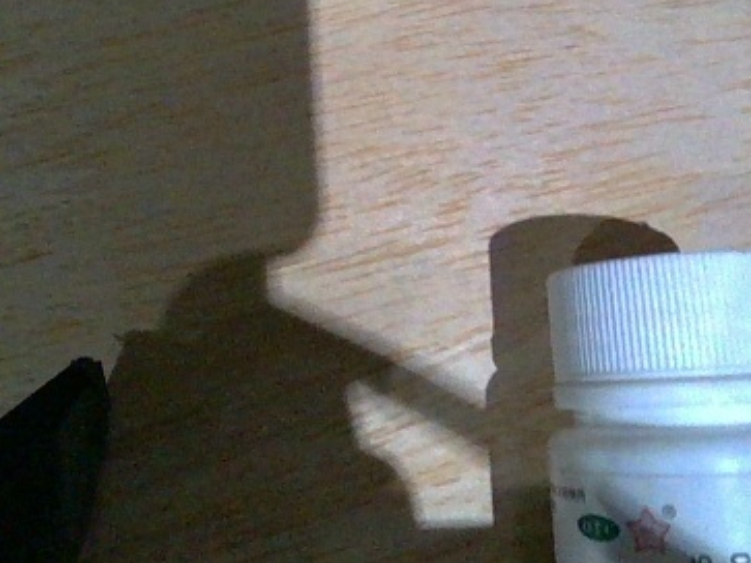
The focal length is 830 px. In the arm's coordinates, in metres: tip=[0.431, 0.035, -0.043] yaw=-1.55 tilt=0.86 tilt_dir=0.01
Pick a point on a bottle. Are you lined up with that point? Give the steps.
Bottle: pixel (692, 510)
Going straight down, the gripper lands at: (427, 400)
Offset right in the image ≈ 0.024 m
Offset up in the image ≈ -0.013 m
Image right, in the arm's axes = (cos(yaw), sin(yaw)) = (cos(-1.55), sin(-1.55)) = (0.021, -1.000)
Image up, in the arm's axes = (-sin(yaw), cos(yaw)) = (1.000, 0.021)
Move = offset right × image right + offset up × image up = 0.024 × (0.021, -1.000) + (-0.013) × (1.000, 0.021) = (-0.012, -0.024) m
Goal = tip + move = (0.431, 0.035) + (-0.012, -0.024) = (0.419, 0.011) m
Distance to move = √((-0.012)² + (-0.024)²) = 0.027 m
Lined up (within 0.02 m)? 0.027 ≥ 0.02, so no
